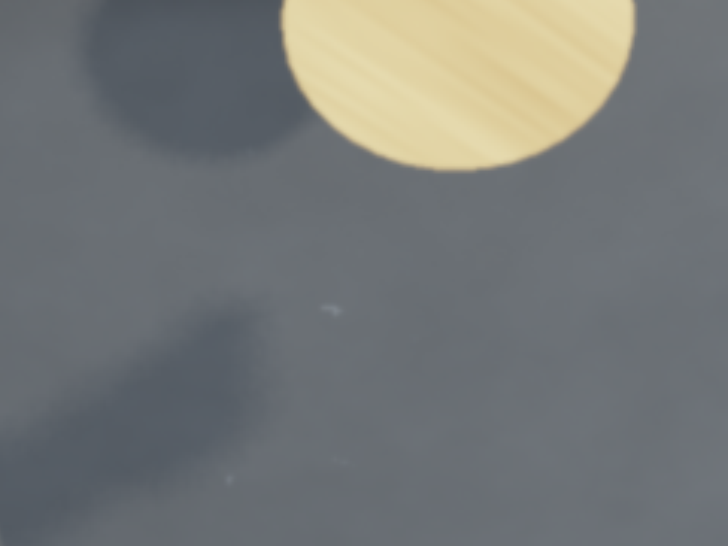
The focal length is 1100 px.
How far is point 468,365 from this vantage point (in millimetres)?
276

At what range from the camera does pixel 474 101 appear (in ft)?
0.485

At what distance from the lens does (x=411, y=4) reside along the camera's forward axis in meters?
0.138

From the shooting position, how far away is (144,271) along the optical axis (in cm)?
25.9

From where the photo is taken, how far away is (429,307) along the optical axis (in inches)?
10.32

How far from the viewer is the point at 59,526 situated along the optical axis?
13.36 inches

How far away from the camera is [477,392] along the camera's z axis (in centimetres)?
28.3

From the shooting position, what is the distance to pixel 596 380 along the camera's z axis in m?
0.277
